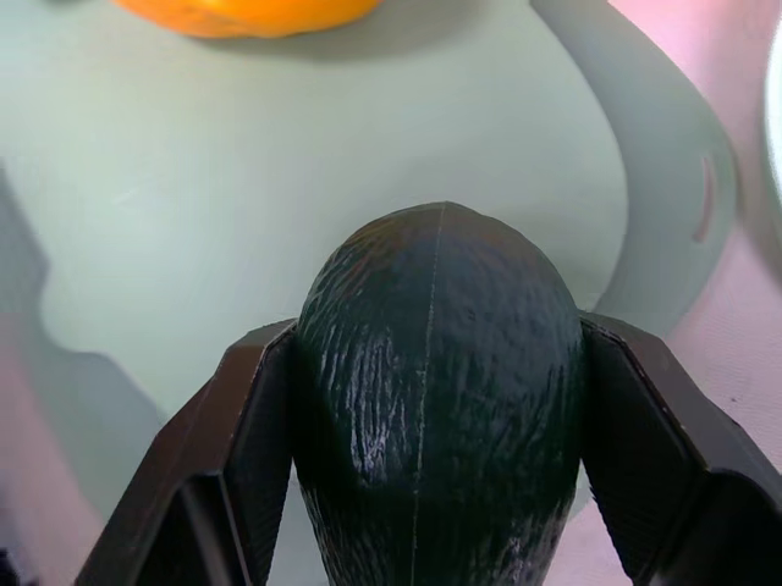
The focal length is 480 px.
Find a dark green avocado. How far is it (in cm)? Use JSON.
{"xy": [438, 363], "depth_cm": 6.5}
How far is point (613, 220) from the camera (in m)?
0.142
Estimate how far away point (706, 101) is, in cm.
15.2
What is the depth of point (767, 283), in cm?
13.7
